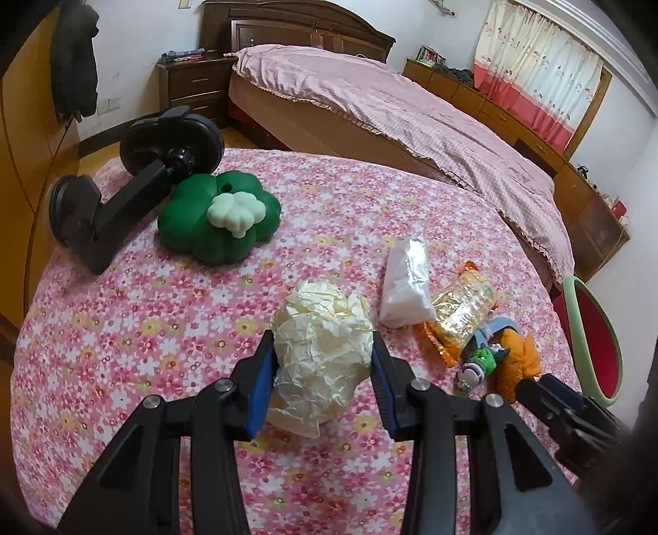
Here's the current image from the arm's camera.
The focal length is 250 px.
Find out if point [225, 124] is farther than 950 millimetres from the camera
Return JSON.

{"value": true}

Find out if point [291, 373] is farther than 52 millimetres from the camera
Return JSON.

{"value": true}

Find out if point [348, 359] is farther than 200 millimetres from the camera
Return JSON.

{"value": false}

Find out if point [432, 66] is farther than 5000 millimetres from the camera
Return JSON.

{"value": false}

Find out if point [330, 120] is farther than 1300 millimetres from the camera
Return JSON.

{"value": false}

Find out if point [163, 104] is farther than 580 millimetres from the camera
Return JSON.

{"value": true}

